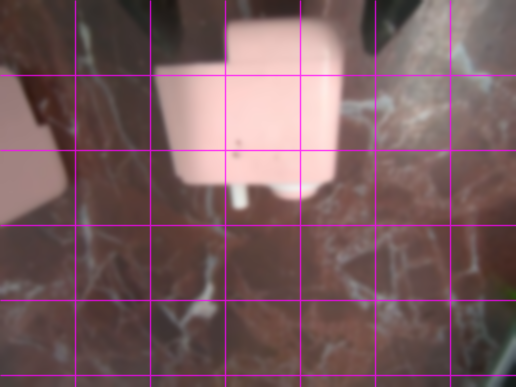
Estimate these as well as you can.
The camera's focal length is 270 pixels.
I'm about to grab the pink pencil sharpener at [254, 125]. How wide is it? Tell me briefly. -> 76 mm, roughly.
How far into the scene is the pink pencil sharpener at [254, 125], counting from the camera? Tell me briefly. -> Depth: 116 mm.
